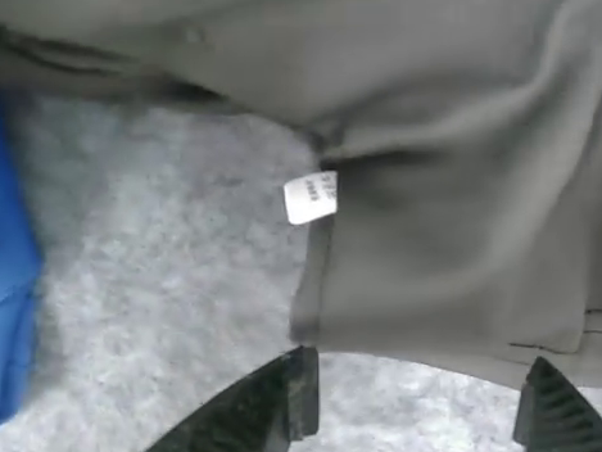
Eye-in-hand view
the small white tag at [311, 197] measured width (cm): 1.3
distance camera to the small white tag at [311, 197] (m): 0.149
